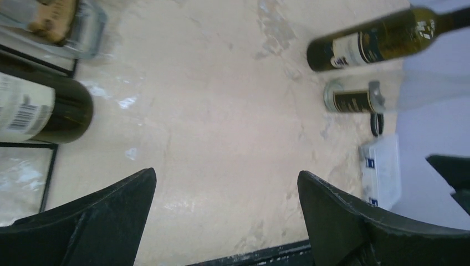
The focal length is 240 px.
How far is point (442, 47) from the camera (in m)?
0.720
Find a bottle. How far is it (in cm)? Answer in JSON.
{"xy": [397, 35], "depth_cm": 36.2}
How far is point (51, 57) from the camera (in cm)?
27.0
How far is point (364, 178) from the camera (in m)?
0.652
